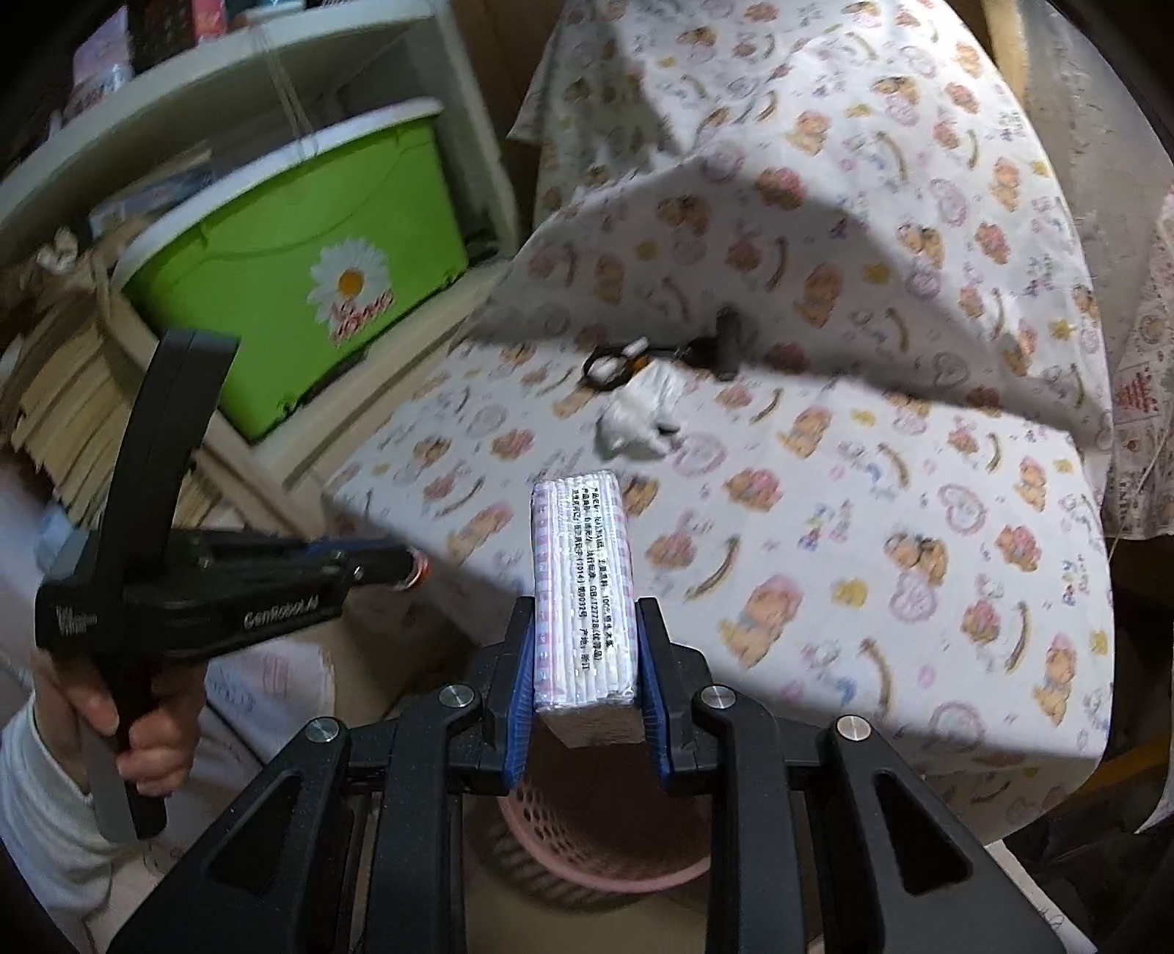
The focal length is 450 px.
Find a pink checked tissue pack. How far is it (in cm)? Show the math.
Location: (582, 579)
Opposite edges: (535, 612), (635, 606)
Size in the image = sqrt((635 - 535)**2 + (612 - 606)**2) = 100 px
Physical size ~ 2.5 cm
Distance from the camera = focal length * physical size / size in the image = 450 * 2.5 / 100 = 11.2 cm
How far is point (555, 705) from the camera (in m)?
0.094
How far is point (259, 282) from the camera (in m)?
0.333
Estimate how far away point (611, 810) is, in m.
0.464
